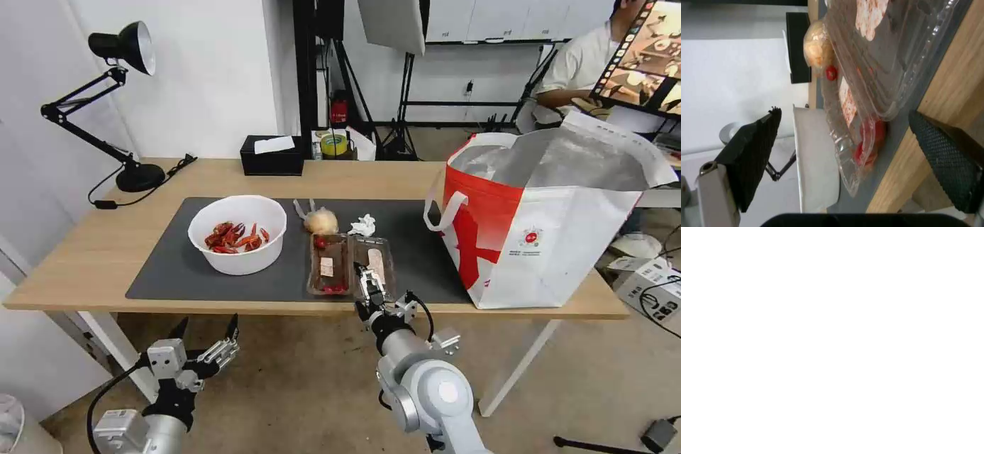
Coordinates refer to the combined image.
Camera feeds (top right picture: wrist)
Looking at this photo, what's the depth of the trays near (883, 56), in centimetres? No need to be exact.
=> 15 centimetres
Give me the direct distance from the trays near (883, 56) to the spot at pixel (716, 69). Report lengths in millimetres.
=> 872 millimetres
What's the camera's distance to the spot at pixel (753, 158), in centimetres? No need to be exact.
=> 9 centimetres
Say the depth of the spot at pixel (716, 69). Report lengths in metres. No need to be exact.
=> 0.75 metres
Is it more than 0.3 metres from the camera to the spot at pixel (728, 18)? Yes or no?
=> Yes
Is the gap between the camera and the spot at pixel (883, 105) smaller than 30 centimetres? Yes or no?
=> Yes
